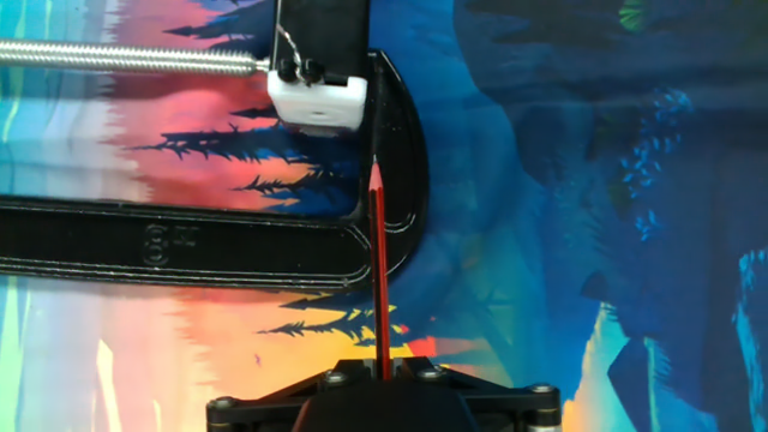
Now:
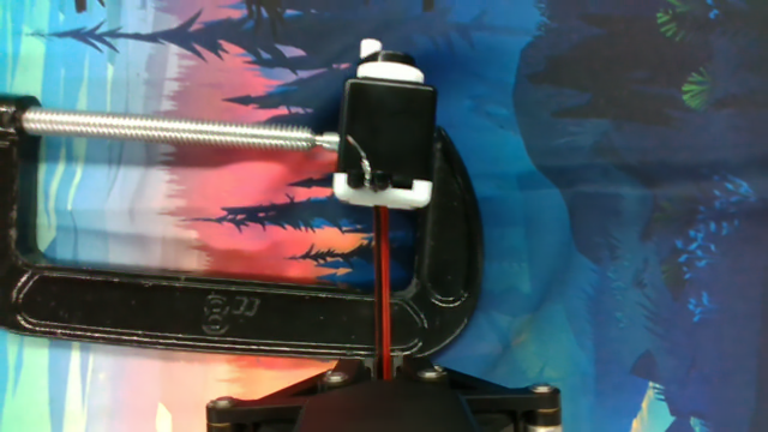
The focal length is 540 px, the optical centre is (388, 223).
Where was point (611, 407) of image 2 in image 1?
[565, 329]
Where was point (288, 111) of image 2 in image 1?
[229, 38]
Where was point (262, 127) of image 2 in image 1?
[201, 52]
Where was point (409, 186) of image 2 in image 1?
[344, 83]
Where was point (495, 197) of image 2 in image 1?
[439, 120]
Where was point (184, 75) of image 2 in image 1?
[124, 8]
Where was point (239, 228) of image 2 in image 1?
[179, 155]
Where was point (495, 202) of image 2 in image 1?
[439, 125]
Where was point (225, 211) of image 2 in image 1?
[164, 138]
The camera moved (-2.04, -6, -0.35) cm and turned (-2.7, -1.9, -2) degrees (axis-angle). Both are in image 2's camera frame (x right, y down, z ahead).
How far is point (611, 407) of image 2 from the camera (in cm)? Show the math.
Same point in image 1: (565, 329)
Lens distortion: small
Corrected for the turn = (565, 329) rotated by (2.7, 1.9, 2) degrees = (580, 310)
Disparity in y = 310 - 407 = -97 px
Pixels from centre = 310 - 223 = 87 px
Depth = (focal length * move down - pixels from centre * move ahead) / disparity = (540 * (-6) - 87 * (-0.35)) / (-97) = (-3240 - (-30.45)) / (-97) = -3209.55 / (-97) = 33.1 cm
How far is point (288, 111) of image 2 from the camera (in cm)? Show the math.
Same point in image 1: (229, 38)
Lens distortion: small
Corrected for the turn = (229, 38) rotated by (2.7, 1.9, 2) degrees = (253, 6)
Disparity in y = 6 - 111 = -105 px
Pixels from centre = 6 - 223 = -217 px
Depth = (focal length * move down - pixels from centre * move ahead) / disparity = (540 * (-6) - (-217) * (-0.35)) / (-105) = (-3240 - 75.95) / (-105) = -3315.95 / (-105) = 31.6 cm
